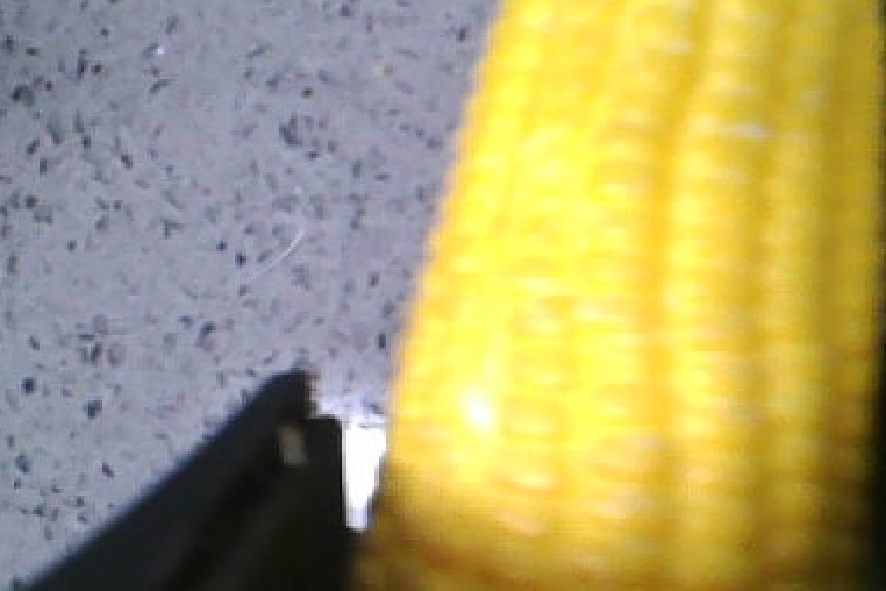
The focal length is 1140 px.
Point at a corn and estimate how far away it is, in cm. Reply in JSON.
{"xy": [617, 536], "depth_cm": 9.4}
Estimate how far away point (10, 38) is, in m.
0.168
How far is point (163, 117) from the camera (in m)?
0.161
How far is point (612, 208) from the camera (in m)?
0.101
